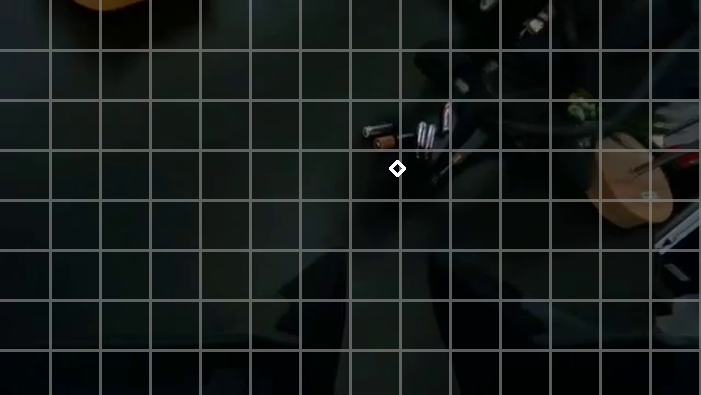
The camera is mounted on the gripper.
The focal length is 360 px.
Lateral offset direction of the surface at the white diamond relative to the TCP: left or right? right
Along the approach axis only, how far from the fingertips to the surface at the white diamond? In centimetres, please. approximately 26cm
